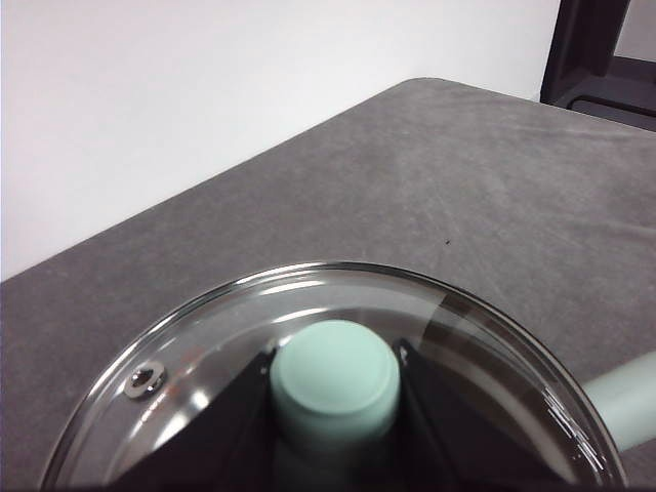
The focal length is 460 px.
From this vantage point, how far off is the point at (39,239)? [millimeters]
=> 455 millimeters
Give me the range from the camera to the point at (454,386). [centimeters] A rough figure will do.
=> 17 centimeters
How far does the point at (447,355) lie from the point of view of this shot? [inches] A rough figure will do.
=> 7 inches
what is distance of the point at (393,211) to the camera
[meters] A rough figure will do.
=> 0.50 meters
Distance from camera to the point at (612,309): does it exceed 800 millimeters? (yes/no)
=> no
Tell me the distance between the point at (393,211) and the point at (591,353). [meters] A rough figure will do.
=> 0.23 meters
